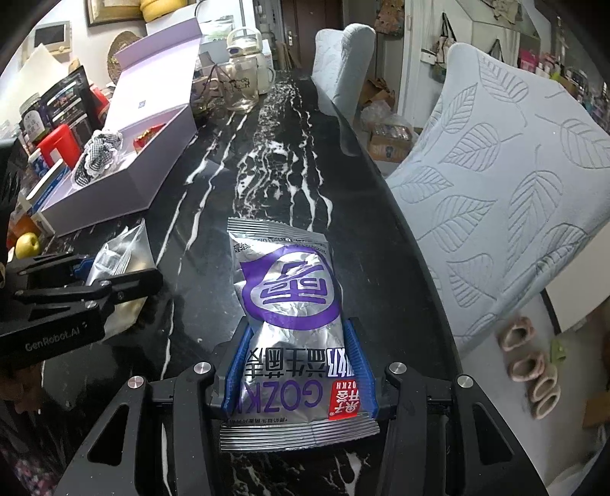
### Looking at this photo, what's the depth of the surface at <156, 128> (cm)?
Roughly 28.3 cm.

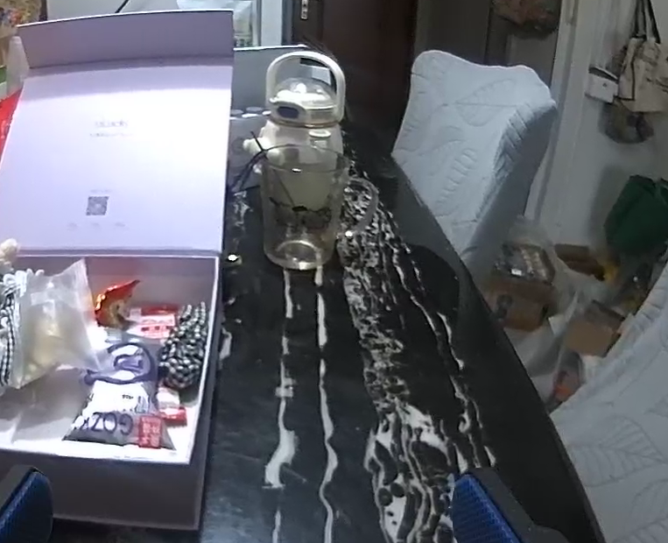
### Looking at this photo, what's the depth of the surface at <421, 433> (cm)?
Roughly 36.6 cm.

